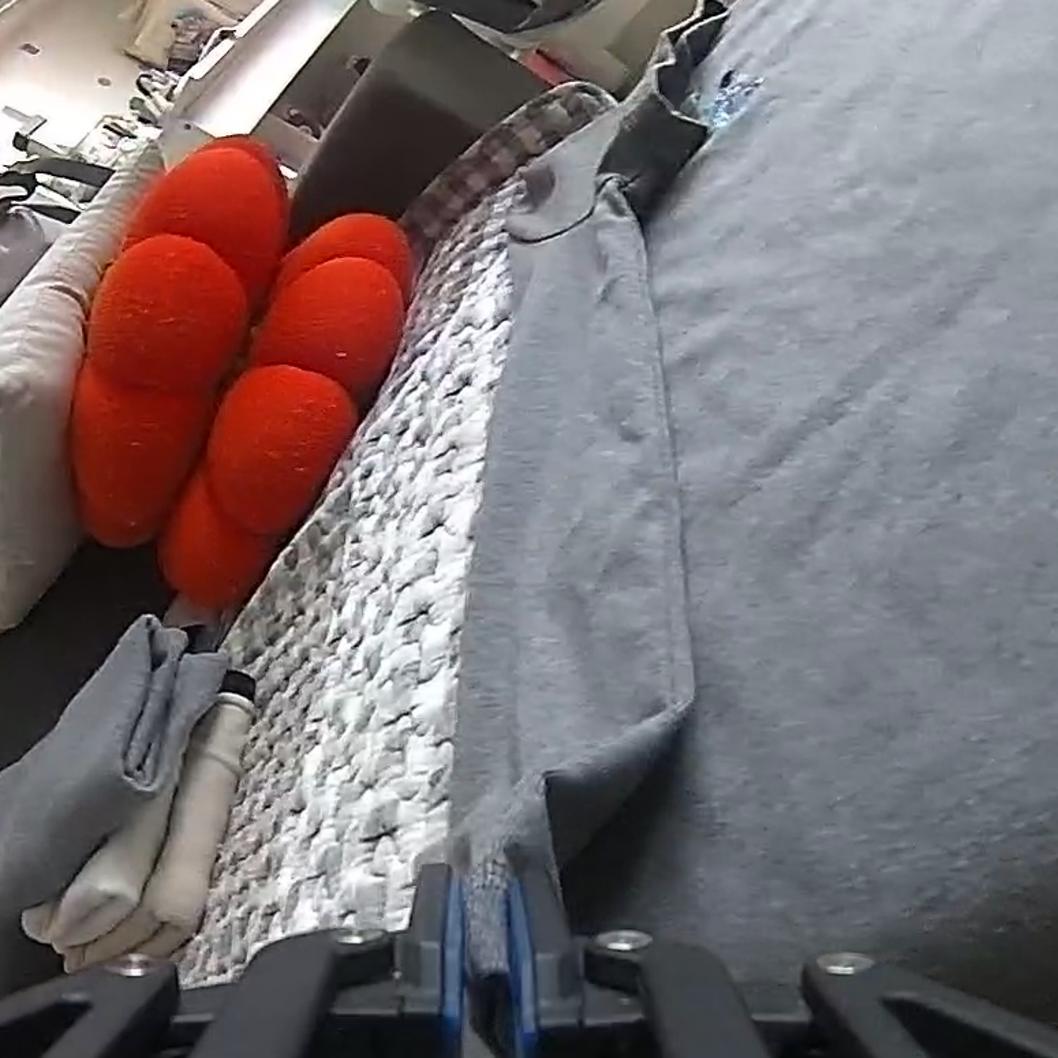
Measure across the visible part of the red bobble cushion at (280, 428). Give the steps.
Actual span ≈ 12.7 cm
Edges: (231, 517), (311, 373)
Span in the image = √((311 - 231)² + (517 - 373)²) = 165 px
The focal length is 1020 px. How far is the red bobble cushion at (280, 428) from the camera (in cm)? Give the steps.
Distance from the camera = focal length · actual span / span in the image = 1020 · 12.7 / 165 = 78.5 cm
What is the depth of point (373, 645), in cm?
44.6
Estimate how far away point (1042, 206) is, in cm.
18.1
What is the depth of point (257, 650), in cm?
71.2
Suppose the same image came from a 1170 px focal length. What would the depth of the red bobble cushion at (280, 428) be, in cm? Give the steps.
Distance from the camera = focal length · actual span / span in the image = 1170 · 12.7 / 165 = 90.1 cm
